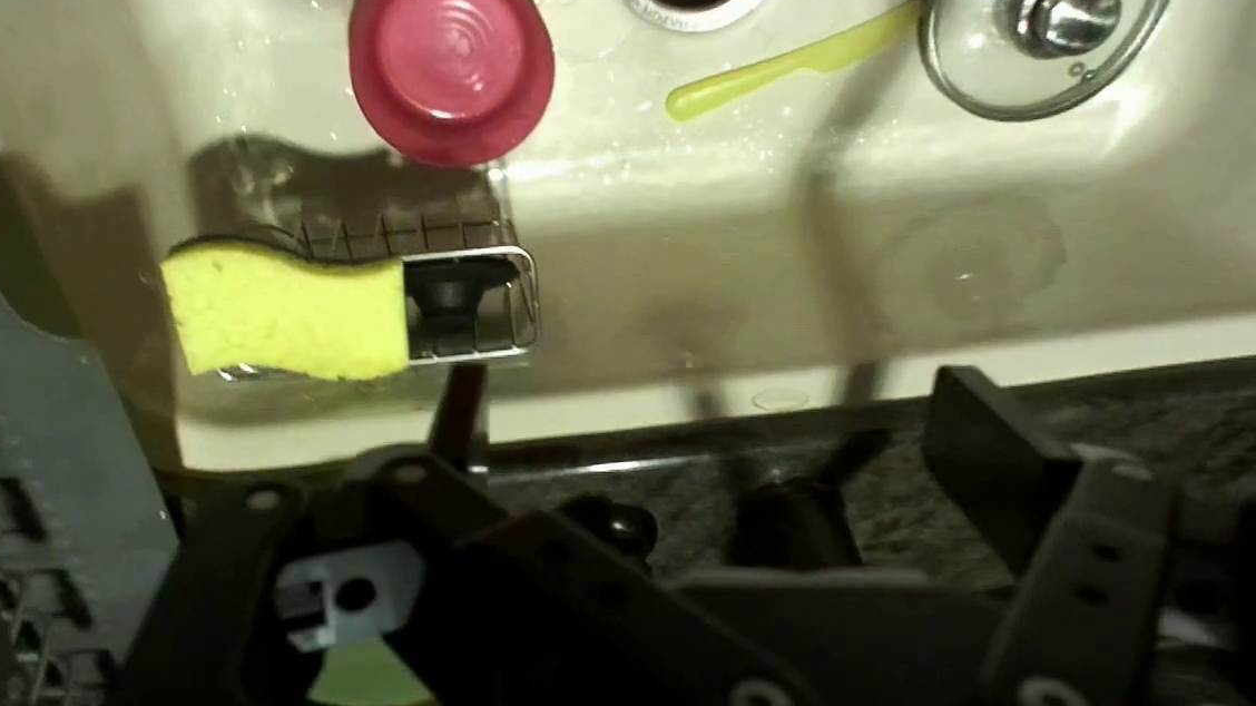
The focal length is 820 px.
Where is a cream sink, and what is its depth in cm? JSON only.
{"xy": [630, 415], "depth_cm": 43.8}
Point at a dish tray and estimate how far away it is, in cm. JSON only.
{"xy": [54, 407], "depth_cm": 34.6}
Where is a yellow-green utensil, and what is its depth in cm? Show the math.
Position in the image: (776, 71)
Edges: (667, 113), (917, 19)
Size in the image = √((917 - 667)² + (113 - 19)²) = 267 px
Real size ≈ 16.6 cm
Depth = focal length × real size / size in the image = 820 × 16.6 / 267 = 51.0 cm
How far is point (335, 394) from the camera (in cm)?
44.5
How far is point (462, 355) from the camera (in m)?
0.453
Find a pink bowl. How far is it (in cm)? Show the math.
Position in the image: (452, 54)
Edges: (350, 54), (553, 54)
Size in the image = 553 - 350 = 203 px
Real size ≈ 11.7 cm
Depth = focal length × real size / size in the image = 820 × 11.7 / 203 = 47.3 cm
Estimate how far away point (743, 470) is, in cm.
42.7
